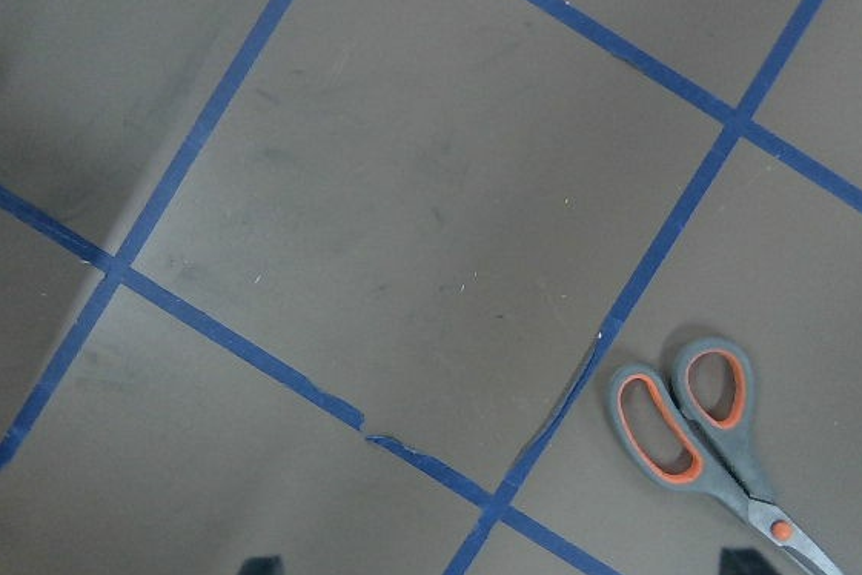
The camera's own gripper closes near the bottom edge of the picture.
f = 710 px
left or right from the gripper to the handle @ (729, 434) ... Right.
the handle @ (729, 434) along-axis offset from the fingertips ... 0.21 m.
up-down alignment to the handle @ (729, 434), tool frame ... Down: 0.03 m.
